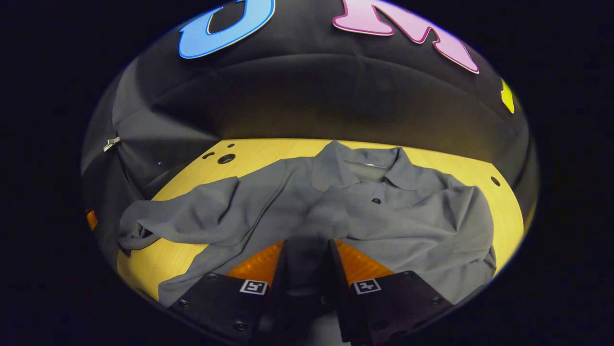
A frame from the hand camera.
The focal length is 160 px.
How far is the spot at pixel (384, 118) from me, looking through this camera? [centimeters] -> 31.5 cm.
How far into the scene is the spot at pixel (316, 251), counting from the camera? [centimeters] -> 15.6 cm.
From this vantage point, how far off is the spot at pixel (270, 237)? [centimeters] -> 18.6 cm.
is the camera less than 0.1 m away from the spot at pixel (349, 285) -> Yes.
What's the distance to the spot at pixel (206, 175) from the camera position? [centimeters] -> 31.4 cm.
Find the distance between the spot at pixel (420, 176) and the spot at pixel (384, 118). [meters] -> 0.177 m.
